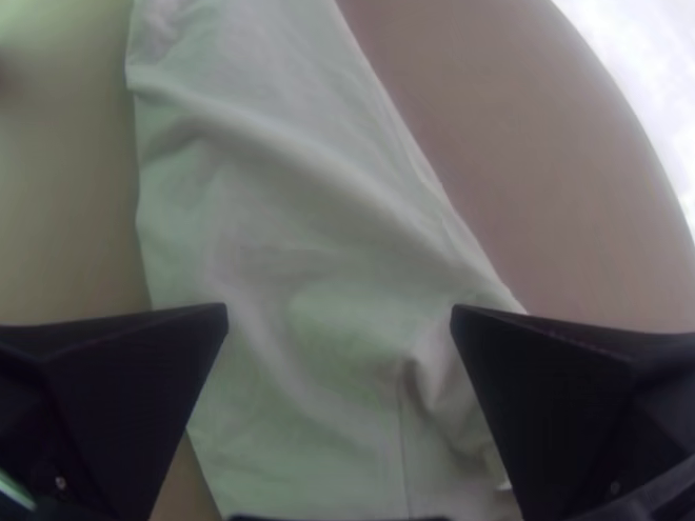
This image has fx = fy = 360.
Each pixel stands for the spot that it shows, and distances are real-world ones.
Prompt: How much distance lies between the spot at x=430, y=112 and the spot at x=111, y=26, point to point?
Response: Somewhere around 28.6 cm.

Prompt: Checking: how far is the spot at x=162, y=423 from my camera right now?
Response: Looks like 7.2 cm.

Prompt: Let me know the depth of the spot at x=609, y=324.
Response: I'd say 19.8 cm.

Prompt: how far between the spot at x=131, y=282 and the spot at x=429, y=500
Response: Just about 21.5 cm.

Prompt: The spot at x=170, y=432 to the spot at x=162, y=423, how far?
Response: roughly 0.5 cm

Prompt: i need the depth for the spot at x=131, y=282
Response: Around 18.6 cm.

